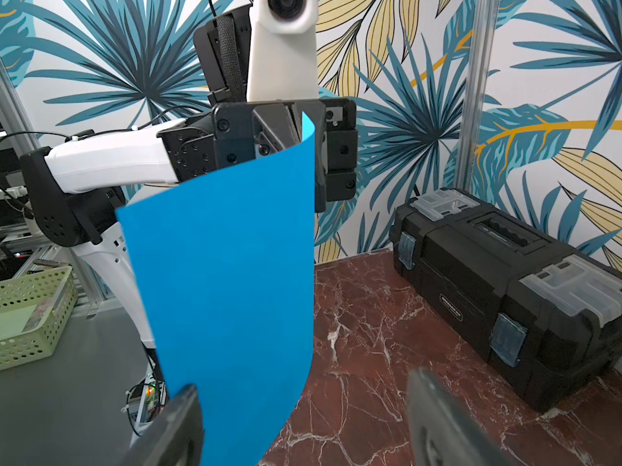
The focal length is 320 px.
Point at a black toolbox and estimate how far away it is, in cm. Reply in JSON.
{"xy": [513, 289], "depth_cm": 50.7}
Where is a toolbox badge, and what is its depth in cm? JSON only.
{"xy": [453, 311], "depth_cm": 63.9}
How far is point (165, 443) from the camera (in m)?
0.068
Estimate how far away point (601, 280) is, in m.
0.493
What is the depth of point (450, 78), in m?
0.791
